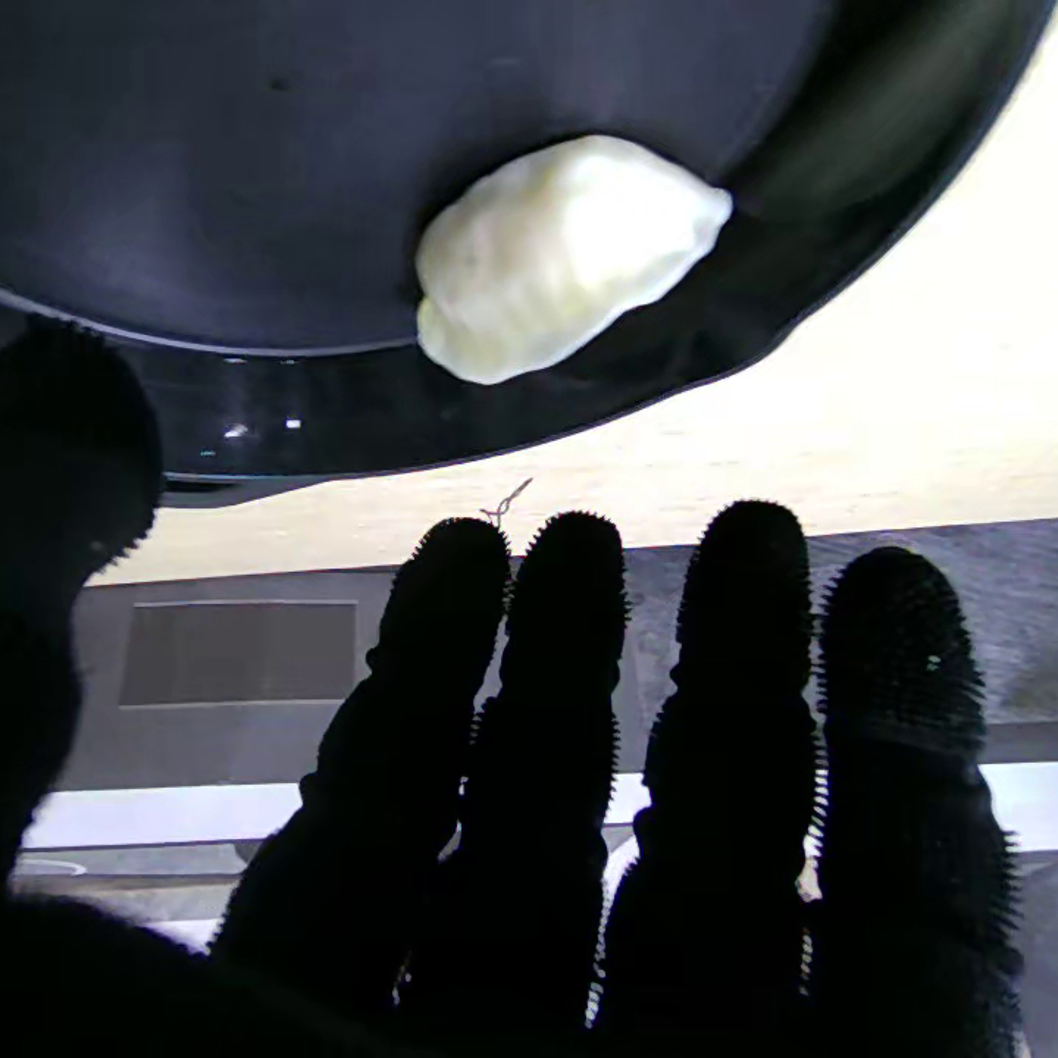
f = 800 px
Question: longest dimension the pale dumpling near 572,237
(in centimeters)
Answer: Measured along its longest side, the pale dumpling near 572,237 is about 6.3 cm.

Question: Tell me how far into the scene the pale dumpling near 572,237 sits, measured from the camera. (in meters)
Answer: The pale dumpling near 572,237 sits 0.158 m from the camera.

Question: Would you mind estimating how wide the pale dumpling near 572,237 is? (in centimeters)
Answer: The width across the pale dumpling near 572,237 works out to 3.8 cm.

